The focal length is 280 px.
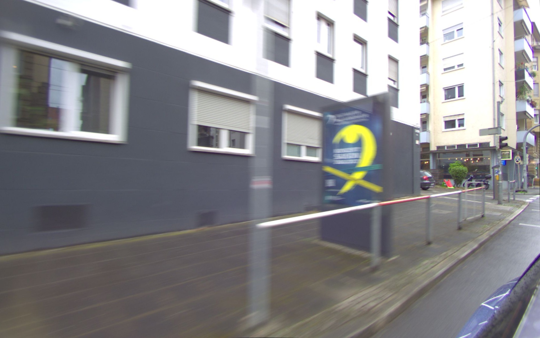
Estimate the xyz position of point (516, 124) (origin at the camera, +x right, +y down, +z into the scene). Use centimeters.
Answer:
(2296, -368, 2567)

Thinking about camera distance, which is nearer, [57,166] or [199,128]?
[57,166]

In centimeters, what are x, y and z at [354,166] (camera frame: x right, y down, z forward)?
(154, 1, 489)

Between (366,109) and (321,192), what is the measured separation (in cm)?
172

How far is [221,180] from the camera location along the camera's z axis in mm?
6821

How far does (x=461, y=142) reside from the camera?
25486 millimetres

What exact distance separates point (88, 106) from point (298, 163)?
6771 millimetres

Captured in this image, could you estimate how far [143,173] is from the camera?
5730 mm

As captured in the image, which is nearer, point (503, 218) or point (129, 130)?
point (129, 130)

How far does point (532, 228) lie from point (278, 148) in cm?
677

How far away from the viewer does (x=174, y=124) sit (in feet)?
20.1

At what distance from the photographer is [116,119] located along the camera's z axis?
18.1ft

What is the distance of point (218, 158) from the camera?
6.77 m

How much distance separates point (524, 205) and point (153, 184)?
46.0 feet

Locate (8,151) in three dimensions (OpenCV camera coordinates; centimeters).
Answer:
(-410, -22, 445)

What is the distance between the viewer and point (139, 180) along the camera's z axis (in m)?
5.65

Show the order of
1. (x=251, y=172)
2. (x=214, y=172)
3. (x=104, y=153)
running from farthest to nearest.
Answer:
1. (x=251, y=172)
2. (x=214, y=172)
3. (x=104, y=153)

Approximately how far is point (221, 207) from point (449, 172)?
2670cm

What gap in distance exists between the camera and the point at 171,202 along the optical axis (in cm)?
603

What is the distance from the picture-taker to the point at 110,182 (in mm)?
5341

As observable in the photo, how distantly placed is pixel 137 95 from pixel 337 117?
13.2 ft

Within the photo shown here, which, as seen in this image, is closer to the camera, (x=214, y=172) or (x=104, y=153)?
(x=104, y=153)

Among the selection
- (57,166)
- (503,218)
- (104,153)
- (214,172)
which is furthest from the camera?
(503,218)
